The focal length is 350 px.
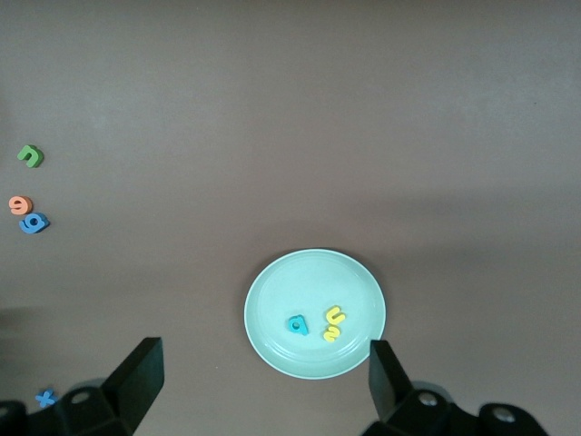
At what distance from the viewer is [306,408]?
1.805ft

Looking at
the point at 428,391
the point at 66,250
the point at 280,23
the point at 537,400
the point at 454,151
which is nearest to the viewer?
the point at 428,391

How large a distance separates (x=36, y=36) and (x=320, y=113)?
0.371 metres

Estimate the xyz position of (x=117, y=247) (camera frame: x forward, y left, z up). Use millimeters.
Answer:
(497, 249, -40)

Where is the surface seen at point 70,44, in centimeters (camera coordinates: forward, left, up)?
(44.2, 28.2, 22.3)

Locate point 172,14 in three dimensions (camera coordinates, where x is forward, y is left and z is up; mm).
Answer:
(435, 150, 255)

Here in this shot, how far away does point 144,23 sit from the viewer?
17.19 inches

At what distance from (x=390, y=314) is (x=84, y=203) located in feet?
1.521

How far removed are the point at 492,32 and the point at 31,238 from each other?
0.679 meters

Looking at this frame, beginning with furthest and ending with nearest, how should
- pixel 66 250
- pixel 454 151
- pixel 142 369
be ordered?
pixel 66 250 → pixel 454 151 → pixel 142 369

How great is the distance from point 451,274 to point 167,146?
0.435 metres

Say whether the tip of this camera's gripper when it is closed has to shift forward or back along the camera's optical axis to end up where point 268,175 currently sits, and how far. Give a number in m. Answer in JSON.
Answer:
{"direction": "forward", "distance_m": 0.311}

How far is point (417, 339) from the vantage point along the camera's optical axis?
1.720ft

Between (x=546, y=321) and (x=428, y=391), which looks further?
(x=546, y=321)

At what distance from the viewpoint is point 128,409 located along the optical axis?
11.8 cm

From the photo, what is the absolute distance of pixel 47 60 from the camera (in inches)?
17.56

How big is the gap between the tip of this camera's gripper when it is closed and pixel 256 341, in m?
0.361

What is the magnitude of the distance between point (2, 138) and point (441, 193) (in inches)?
23.53

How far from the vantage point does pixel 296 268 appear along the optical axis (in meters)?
0.497

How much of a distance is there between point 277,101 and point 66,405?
41.3 centimetres

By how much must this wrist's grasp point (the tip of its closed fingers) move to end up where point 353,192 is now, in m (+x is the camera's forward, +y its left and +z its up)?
(0.316, -0.094, 0.097)

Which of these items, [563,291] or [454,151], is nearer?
[454,151]

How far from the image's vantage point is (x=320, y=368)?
518mm

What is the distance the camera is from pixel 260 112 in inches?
18.04

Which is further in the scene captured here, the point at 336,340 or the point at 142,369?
the point at 336,340

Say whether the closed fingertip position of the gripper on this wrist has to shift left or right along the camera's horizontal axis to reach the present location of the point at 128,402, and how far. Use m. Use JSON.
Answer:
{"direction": "left", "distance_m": 0.045}

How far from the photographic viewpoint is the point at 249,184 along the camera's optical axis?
47.8cm
